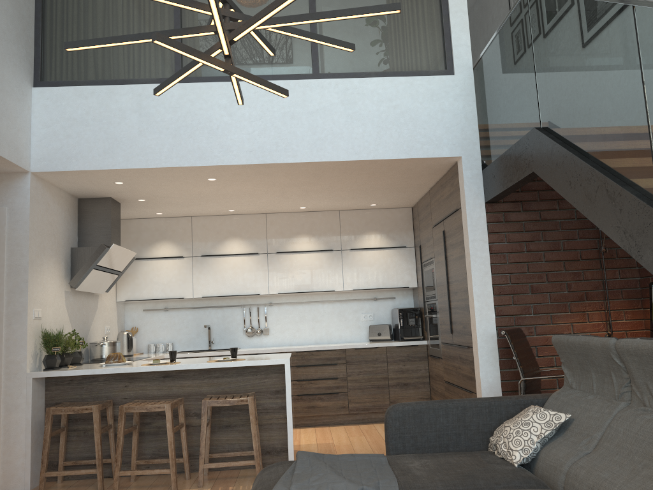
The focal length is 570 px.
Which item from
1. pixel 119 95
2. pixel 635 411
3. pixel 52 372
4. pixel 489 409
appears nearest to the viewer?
pixel 635 411

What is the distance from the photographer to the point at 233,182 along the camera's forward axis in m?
5.11

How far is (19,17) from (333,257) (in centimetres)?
381

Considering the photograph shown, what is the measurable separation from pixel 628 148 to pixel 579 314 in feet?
7.15

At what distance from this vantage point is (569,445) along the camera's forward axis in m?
2.59

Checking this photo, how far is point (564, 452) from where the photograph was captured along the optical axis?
2.54 metres

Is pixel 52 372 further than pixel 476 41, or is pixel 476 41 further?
pixel 476 41

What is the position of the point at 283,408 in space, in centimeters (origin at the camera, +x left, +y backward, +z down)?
(34, -452, 130)

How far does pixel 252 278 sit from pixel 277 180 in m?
1.74

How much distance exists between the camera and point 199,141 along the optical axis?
4.55 metres

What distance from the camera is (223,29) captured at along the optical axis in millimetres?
1757

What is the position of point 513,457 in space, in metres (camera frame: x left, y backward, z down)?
(-0.89, -2.69, 1.01)

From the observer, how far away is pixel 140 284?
6.43 meters

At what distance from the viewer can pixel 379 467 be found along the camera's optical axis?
8.69 ft

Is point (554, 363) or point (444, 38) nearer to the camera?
point (554, 363)

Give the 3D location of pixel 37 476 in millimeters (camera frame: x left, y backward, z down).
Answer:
(2182, -4267, 1749)

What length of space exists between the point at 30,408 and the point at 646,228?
421cm

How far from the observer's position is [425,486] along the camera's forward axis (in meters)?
2.42

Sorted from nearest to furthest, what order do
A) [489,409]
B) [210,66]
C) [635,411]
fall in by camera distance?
[210,66], [635,411], [489,409]

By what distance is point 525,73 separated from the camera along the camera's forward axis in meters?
3.79

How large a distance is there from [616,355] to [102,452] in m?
3.46

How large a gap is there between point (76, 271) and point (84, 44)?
358 centimetres

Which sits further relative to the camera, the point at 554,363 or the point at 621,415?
the point at 554,363
